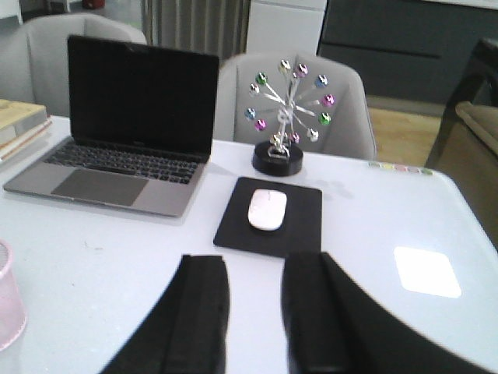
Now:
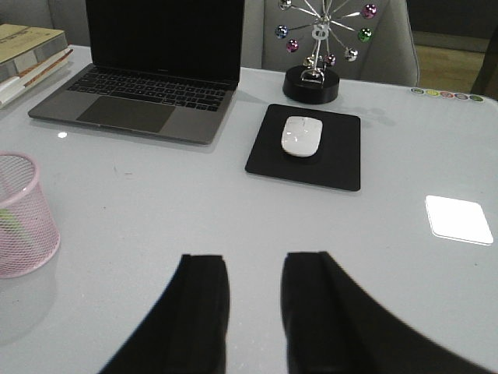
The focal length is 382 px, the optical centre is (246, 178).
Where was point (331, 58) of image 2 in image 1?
[295, 137]
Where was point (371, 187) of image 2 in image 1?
hidden
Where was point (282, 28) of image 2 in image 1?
[250, 111]
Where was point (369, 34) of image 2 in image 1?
[328, 119]
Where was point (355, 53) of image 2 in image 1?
[316, 134]
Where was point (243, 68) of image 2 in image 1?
[215, 141]
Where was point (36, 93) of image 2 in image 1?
[11, 165]
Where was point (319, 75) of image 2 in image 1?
[284, 151]
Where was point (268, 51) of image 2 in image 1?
[239, 124]
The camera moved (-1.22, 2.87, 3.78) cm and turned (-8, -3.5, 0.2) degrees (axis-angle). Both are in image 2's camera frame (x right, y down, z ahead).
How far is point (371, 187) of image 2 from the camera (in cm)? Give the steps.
Match in image 1: hidden, so can't triangulate
Depth by eye ≈ 53.4 cm
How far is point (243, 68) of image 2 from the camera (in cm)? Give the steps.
Match in image 1: (215, 141)
Lens distortion: small
With the camera's turn undone = (215, 141) rotated by (8, 3.5, -0.2) degrees = (238, 86)
Parallax in y = 86 - 68 = 18 px
Pixels from centre = 86 - 178 = -92 px
Depth = (focal length · move down - pixels from centre · move ahead) / parallax = (382 · 2.87 - (-92) · 3.78) / 18 = (1096.34 - (-347.76)) / 18 = 1444.1 / 18 = 80.2 cm
